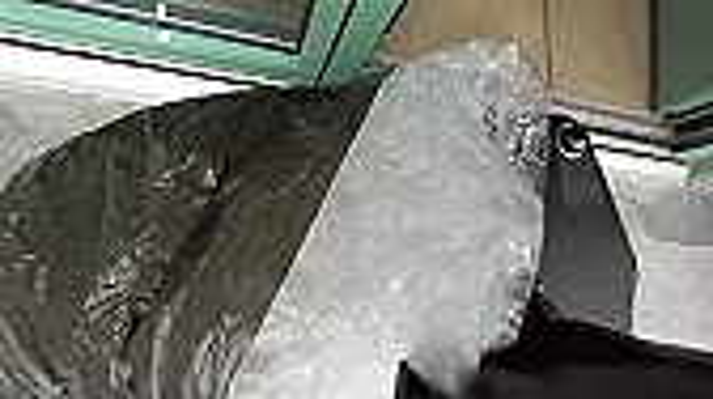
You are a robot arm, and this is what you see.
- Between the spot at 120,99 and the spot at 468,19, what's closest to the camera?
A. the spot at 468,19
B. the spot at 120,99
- B. the spot at 120,99
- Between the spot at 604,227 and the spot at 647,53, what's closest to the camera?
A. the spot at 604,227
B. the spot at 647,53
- A. the spot at 604,227
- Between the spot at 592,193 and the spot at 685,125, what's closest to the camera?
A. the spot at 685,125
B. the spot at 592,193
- B. the spot at 592,193
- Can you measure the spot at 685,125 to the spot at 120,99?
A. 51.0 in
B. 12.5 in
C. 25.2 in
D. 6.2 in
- A. 51.0 in
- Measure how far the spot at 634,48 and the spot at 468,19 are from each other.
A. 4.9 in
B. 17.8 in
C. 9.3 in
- B. 17.8 in
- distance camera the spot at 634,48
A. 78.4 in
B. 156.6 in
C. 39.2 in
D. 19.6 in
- C. 39.2 in
